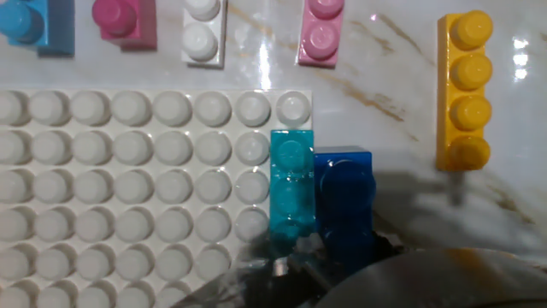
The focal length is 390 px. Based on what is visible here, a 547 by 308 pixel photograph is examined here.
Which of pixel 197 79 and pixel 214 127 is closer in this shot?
pixel 214 127

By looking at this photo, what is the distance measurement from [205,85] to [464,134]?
0.722 feet

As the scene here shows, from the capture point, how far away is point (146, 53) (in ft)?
1.090

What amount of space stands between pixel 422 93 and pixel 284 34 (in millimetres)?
130

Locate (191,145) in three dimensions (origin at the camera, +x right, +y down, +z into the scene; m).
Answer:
(-0.071, -0.009, 0.312)

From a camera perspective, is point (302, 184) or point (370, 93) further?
point (370, 93)

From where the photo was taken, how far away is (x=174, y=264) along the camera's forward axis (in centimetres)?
31.8

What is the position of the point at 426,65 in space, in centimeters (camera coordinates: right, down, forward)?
(12.7, -7.8, 33.3)

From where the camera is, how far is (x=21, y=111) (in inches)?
11.84

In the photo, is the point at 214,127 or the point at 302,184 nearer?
the point at 302,184

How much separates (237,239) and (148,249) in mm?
75

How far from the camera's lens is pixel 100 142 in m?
0.305

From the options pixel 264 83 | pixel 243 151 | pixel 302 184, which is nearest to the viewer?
pixel 302 184

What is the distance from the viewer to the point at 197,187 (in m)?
0.309

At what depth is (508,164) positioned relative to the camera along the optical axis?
34.0 cm

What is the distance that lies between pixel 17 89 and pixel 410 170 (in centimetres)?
34.8

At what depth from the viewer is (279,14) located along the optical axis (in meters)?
0.329

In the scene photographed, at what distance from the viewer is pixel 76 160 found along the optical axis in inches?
12.20

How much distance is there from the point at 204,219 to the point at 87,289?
0.114m

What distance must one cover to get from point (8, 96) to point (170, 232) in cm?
16.1

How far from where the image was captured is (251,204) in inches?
12.31

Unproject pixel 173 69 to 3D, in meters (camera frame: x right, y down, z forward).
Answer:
(-0.091, -0.075, 0.334)

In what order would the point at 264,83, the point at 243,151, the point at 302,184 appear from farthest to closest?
the point at 264,83, the point at 243,151, the point at 302,184
